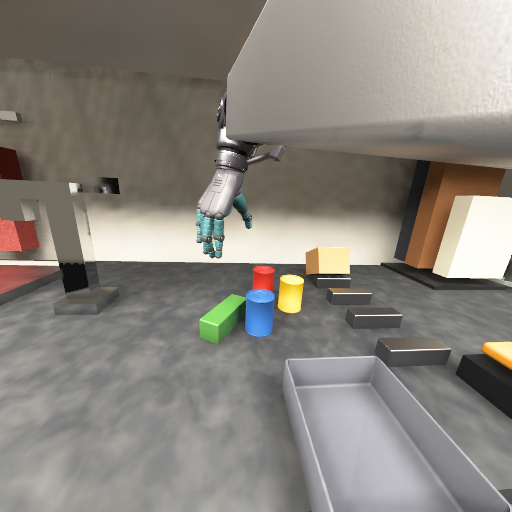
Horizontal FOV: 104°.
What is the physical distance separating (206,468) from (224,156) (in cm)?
44.5

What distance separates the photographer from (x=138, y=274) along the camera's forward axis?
783 millimetres

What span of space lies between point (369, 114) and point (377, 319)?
22.19 inches

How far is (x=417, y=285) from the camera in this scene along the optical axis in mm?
807

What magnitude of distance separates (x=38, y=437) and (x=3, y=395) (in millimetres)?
119

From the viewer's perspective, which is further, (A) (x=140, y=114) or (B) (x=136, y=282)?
(A) (x=140, y=114)

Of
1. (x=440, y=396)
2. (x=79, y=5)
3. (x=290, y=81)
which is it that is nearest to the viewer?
(x=290, y=81)

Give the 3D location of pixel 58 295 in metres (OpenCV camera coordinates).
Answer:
(-0.590, 0.118, 0.599)

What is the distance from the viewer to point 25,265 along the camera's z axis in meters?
0.738

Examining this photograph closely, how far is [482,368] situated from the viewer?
34.1 centimetres

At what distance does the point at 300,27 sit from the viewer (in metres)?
0.082

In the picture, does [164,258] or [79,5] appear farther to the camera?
[164,258]

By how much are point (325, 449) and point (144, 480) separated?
0.698 ft

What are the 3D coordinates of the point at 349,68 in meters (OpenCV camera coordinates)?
(0.027, -0.053, 0.057)

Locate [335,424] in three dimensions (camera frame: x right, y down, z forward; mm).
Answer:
(112, 237, 282)

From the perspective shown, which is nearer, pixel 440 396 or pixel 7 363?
pixel 440 396

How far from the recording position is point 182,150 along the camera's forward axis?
2.944 feet

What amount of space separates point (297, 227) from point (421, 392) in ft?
2.628

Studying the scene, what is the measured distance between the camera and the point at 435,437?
0.771 ft

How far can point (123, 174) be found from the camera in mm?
902

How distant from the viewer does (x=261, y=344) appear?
43.6 cm

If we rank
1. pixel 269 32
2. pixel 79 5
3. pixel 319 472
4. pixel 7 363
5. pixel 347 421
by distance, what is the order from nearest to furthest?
pixel 269 32 < pixel 319 472 < pixel 347 421 < pixel 7 363 < pixel 79 5

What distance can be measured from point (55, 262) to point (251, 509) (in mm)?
1085
